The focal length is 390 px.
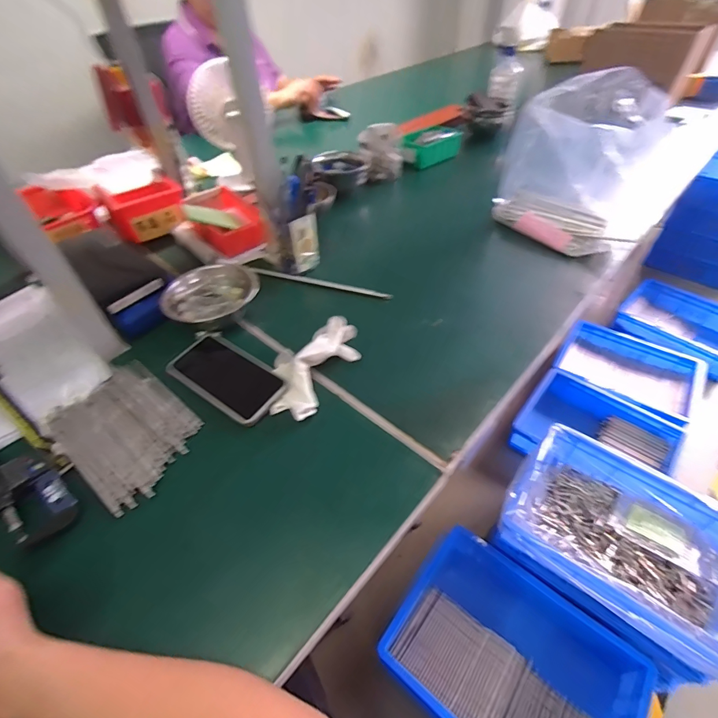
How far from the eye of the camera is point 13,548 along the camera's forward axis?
346 mm

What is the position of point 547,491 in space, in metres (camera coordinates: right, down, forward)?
(0.431, 0.303, 0.902)

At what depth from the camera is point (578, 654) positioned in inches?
30.49

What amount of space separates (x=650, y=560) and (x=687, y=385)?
69.8cm

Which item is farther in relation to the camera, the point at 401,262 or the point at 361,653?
the point at 361,653

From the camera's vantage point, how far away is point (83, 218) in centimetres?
70.2

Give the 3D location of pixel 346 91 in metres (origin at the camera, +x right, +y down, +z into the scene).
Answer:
(-0.042, -0.909, 1.341)

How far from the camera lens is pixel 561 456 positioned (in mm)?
919

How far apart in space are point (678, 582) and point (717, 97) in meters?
1.35

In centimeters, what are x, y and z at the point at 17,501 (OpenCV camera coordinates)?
(-32.7, 13.6, 37.7)

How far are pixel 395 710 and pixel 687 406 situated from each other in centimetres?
113.8

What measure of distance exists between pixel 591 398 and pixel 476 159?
2.639 ft

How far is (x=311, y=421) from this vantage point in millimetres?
460

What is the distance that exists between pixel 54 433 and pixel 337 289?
1.295 feet

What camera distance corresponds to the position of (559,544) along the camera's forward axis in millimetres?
817

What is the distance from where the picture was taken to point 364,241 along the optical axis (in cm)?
78.8

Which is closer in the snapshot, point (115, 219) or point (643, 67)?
point (115, 219)

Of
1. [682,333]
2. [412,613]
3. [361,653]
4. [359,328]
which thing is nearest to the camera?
[359,328]

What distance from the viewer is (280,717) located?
0.24 metres

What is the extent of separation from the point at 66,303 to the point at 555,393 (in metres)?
1.30

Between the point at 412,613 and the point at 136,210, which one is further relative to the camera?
the point at 412,613

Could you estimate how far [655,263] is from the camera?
1.73 m

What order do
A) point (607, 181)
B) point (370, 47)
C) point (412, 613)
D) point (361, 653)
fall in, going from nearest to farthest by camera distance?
point (607, 181) < point (412, 613) < point (361, 653) < point (370, 47)
